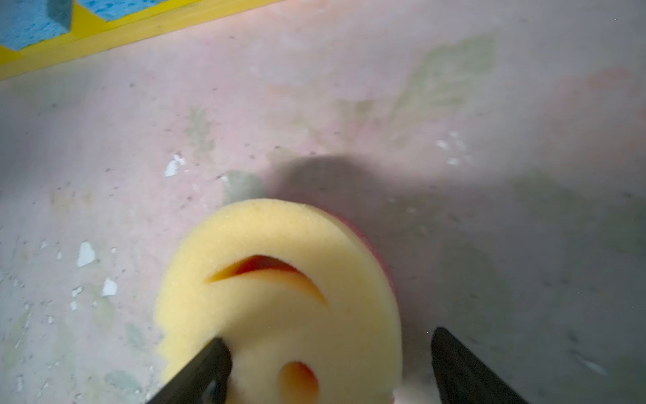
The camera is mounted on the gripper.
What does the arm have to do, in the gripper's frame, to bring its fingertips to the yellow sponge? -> left: 21 millimetres, then up: 30 millimetres, then back: 7 millimetres
